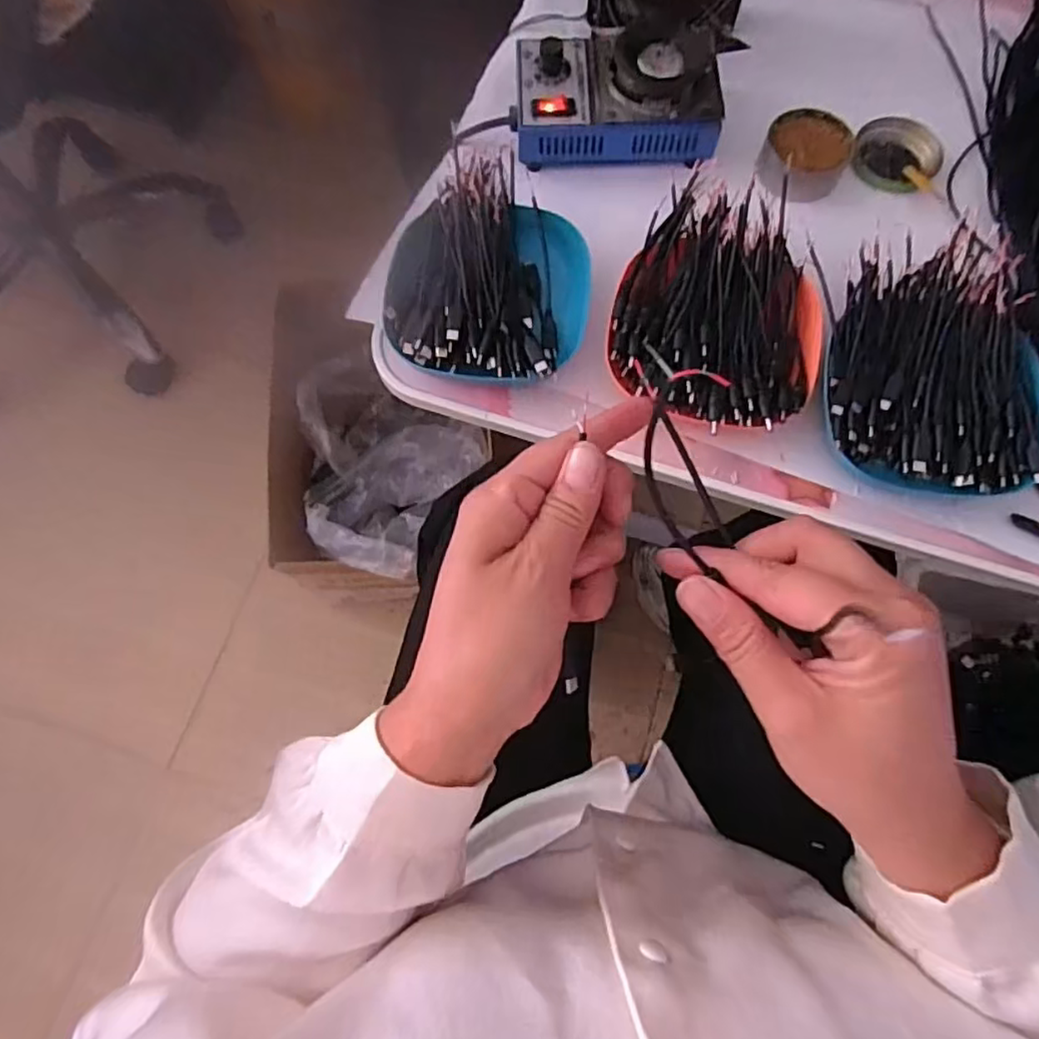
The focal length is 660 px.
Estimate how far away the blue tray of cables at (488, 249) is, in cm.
46.8
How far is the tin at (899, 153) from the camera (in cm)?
53.1
